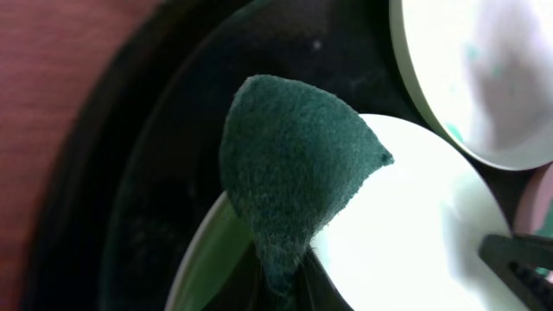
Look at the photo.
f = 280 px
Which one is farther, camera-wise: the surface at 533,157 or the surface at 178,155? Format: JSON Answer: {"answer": "surface at 533,157"}
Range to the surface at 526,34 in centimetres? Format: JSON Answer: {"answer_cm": 19.5}
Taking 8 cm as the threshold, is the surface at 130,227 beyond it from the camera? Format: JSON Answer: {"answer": true}
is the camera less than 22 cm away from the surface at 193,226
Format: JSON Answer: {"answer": true}
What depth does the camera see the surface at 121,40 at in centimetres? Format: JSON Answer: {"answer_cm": 11.2}
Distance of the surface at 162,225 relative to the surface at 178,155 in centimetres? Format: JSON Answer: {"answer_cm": 2.7}
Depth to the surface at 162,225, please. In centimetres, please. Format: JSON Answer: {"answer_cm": 10.6}
